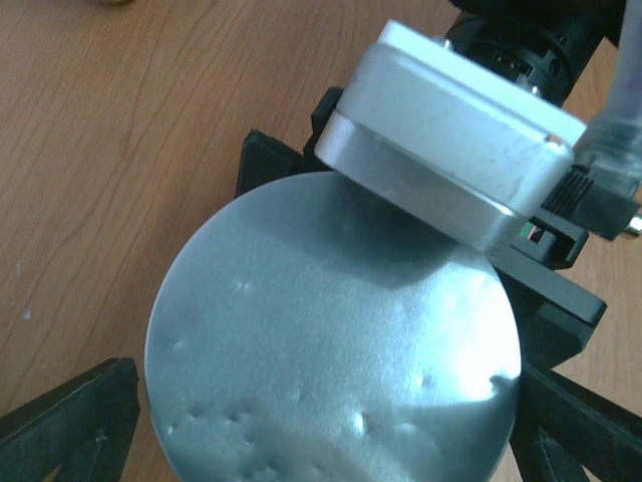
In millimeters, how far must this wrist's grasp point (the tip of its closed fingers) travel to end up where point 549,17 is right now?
136

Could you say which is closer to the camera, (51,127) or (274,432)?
(274,432)

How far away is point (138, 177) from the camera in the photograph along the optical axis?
0.21 m

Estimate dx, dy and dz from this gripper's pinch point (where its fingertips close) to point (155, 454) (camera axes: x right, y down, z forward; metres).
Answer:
(-0.070, 0.056, 0.071)

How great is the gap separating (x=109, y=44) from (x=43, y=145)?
76mm

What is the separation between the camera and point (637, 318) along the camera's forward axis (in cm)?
19.9

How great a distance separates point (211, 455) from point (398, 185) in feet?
0.22

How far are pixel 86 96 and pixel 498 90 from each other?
23.6 centimetres

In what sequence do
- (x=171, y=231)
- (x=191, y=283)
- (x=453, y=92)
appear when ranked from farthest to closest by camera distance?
1. (x=171, y=231)
2. (x=191, y=283)
3. (x=453, y=92)

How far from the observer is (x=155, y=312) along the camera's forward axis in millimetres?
87

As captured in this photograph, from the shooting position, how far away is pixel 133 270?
193mm

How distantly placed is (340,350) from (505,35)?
12.2 cm

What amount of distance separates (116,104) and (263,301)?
0.643ft

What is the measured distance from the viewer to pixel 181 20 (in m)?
0.25

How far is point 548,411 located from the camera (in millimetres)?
75

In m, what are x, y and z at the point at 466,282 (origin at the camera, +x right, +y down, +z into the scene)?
(0.033, 0.009, 0.085)

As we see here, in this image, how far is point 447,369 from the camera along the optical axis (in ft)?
0.27

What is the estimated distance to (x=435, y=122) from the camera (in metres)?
0.07

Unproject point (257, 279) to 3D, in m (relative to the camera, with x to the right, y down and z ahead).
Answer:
(-0.013, 0.008, 0.087)

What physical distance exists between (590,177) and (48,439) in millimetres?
106

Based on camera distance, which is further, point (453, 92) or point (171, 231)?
point (171, 231)

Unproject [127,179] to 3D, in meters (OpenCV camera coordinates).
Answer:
(-0.101, -0.034, 0.209)

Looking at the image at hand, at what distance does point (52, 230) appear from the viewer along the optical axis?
19.7 cm

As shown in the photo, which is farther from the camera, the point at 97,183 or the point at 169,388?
the point at 97,183

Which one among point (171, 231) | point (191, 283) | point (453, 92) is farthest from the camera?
point (171, 231)

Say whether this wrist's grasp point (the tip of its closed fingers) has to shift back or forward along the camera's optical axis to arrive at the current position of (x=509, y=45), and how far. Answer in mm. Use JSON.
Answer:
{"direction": "forward", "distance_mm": 37}

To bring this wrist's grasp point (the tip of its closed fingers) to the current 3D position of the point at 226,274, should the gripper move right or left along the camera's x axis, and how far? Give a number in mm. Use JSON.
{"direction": "left", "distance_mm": 21}
